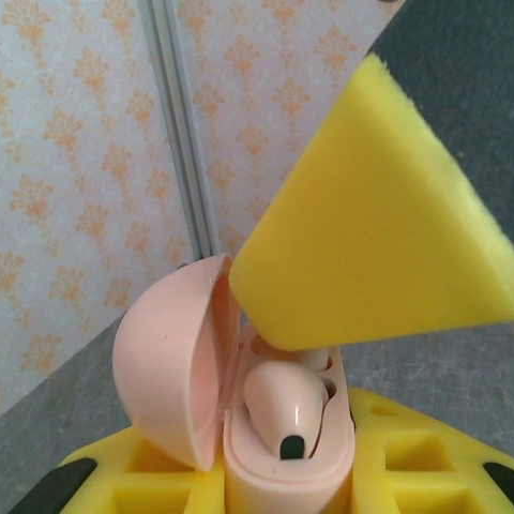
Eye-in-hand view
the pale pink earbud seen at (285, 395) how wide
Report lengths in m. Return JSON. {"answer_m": 0.011}
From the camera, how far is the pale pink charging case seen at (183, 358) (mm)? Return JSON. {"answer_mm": 55}
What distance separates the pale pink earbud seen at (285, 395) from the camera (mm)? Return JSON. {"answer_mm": 60}
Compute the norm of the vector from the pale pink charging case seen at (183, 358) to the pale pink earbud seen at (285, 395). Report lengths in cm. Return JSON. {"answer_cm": 1.6}
